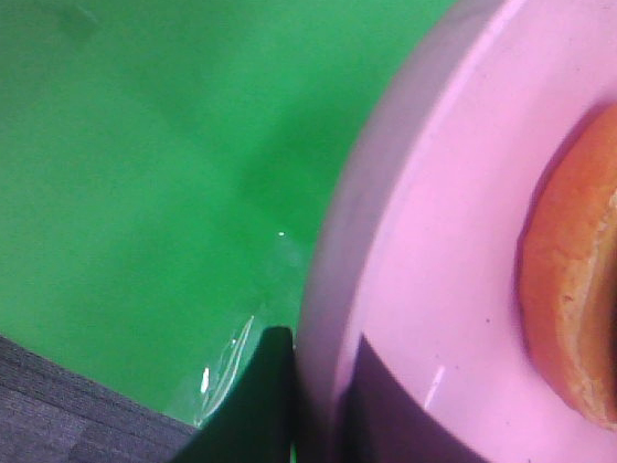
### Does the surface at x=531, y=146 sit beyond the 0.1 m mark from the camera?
Yep

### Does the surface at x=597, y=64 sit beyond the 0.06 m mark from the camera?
Yep

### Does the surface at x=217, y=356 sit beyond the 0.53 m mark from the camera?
Nope

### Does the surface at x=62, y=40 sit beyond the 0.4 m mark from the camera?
Nope

